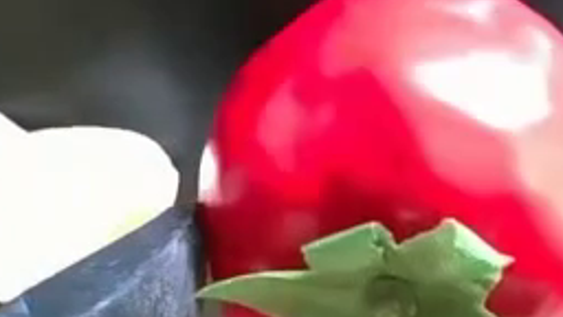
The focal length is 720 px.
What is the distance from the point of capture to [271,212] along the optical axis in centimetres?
9.6

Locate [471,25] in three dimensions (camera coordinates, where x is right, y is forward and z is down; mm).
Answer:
(26, 94, -18)

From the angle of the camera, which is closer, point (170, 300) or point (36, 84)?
point (170, 300)

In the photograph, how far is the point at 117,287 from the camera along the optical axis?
3.10 inches

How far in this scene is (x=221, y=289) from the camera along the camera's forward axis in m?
0.10

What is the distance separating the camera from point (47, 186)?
0.429 feet

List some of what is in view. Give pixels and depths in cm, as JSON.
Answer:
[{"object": "white garlic bulb", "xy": [69, 192], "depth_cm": 13.1}]

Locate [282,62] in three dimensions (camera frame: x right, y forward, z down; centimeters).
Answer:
(0.0, 10.0, -1.3)

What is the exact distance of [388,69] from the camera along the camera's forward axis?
3.57 inches

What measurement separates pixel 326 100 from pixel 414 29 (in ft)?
0.05

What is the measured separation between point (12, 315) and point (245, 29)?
0.08 meters

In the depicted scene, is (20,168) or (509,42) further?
(20,168)

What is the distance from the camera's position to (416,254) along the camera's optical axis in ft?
0.28

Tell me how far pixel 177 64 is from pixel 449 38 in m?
0.07

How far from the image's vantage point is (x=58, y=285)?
0.08 m

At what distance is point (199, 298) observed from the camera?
103 mm

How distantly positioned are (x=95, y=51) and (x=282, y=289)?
70 mm
